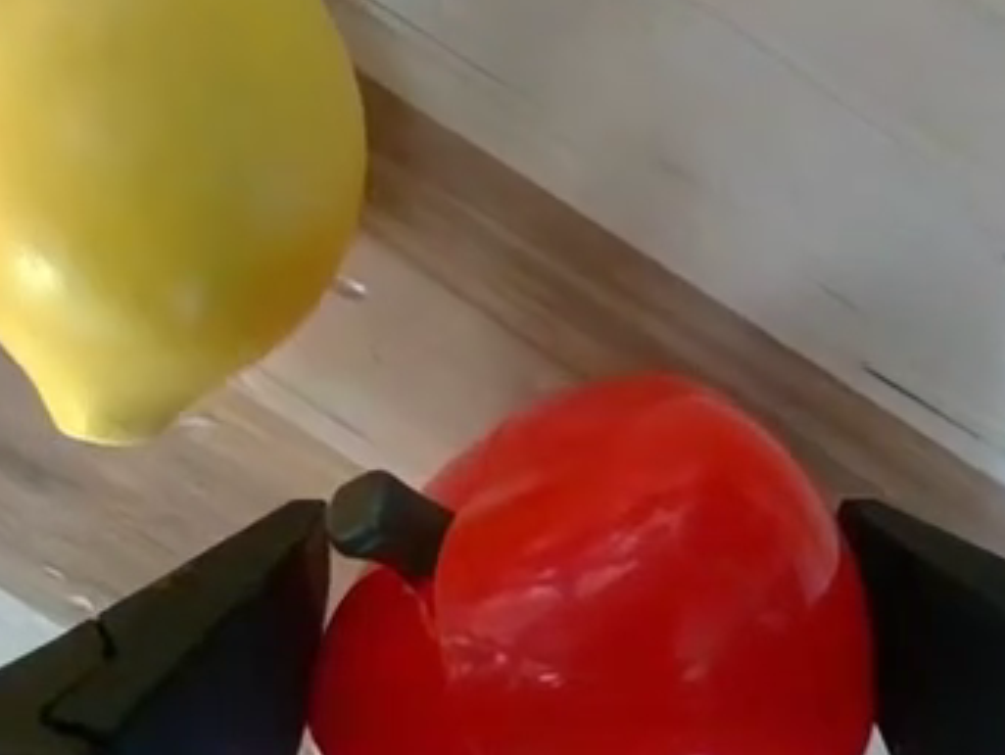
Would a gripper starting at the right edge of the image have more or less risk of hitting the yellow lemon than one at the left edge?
Less.
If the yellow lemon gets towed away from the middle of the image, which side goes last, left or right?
Right.
